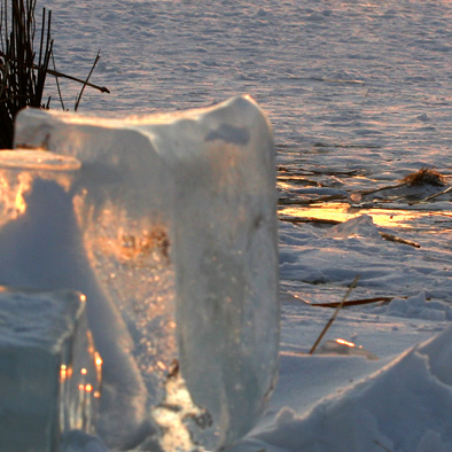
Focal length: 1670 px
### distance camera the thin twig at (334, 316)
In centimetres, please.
245.8

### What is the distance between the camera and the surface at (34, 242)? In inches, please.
72.1

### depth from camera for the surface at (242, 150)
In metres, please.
1.883

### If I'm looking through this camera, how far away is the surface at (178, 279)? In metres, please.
1.817

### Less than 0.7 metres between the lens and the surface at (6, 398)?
no

